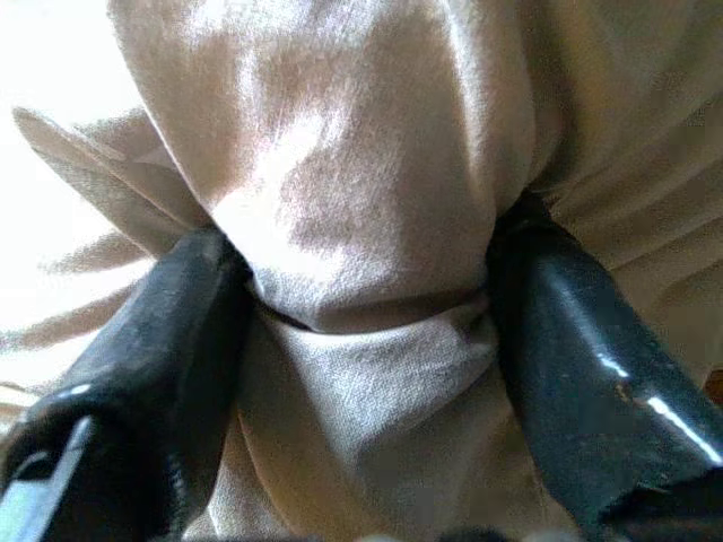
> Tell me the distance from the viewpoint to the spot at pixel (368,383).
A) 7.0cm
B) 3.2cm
A) 7.0cm
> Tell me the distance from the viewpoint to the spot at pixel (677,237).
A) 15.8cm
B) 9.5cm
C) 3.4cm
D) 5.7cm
B) 9.5cm
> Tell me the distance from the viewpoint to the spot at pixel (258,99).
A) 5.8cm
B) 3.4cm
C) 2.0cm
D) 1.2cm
A) 5.8cm
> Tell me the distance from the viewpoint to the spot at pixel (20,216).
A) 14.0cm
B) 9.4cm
B) 9.4cm
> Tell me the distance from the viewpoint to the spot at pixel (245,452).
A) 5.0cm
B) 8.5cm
B) 8.5cm
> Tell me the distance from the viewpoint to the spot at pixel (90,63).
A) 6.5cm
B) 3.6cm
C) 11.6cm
A) 6.5cm
